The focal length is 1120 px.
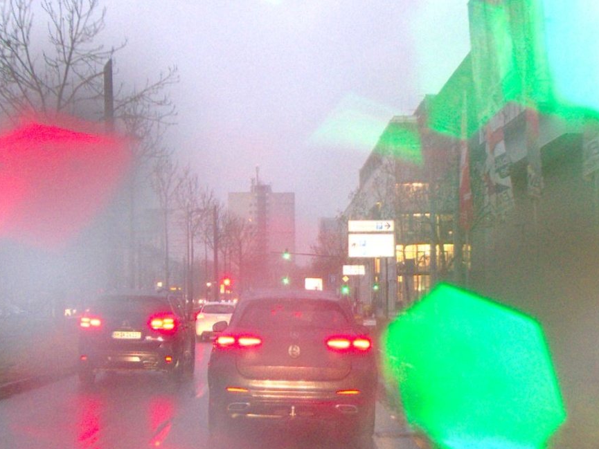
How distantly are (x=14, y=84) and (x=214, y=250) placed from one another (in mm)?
18521

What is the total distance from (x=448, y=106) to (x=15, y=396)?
3420 centimetres

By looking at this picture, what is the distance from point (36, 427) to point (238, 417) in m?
2.97

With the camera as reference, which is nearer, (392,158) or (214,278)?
(214,278)

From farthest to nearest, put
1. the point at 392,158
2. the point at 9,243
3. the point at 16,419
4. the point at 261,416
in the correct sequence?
the point at 9,243
the point at 392,158
the point at 16,419
the point at 261,416

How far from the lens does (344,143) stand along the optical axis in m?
49.1

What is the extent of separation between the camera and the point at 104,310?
19193 millimetres

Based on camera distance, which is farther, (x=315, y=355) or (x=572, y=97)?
(x=572, y=97)

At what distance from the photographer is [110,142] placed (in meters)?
35.0

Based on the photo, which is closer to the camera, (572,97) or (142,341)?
(142,341)

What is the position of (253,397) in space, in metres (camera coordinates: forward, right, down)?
(11.42, -0.47, 1.69)

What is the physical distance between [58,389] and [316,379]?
8.84 m

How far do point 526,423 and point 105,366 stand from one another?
27.9 feet

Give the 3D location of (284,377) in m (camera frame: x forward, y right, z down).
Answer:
(11.46, -0.15, 1.50)

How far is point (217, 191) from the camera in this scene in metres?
49.0

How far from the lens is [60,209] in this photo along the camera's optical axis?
94.3 ft

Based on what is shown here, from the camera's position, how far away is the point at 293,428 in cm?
1135

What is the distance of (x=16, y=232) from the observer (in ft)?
223

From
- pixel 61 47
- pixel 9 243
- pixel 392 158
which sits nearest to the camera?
pixel 61 47

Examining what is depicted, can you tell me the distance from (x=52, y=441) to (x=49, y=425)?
1.74 m

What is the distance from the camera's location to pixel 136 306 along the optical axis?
1925 centimetres

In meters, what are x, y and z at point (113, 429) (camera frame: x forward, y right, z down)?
(19.01, -3.18, 3.34)

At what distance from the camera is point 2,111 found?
92.2 ft
